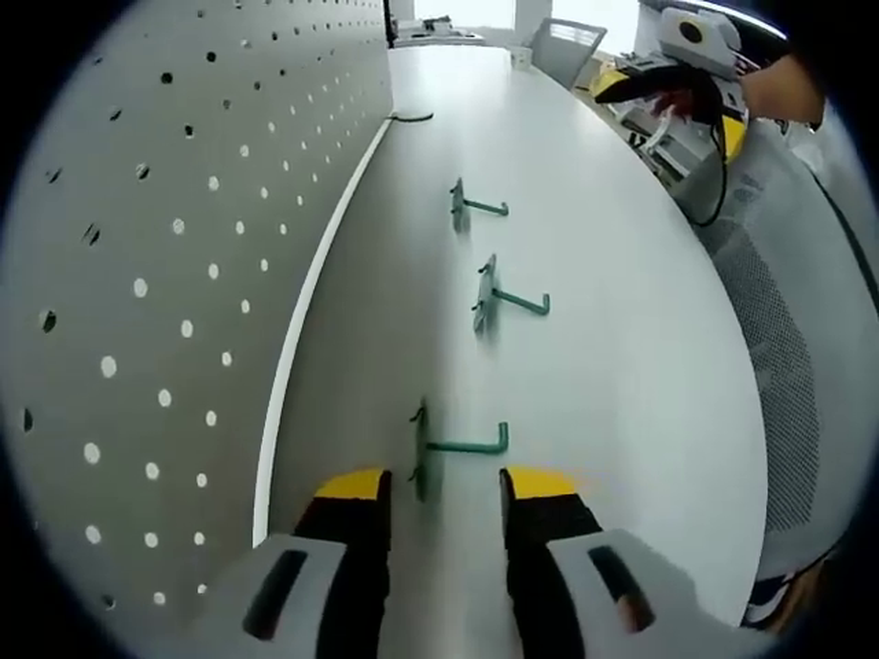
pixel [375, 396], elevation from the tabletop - 0.000 m
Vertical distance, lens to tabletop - 0.139 m
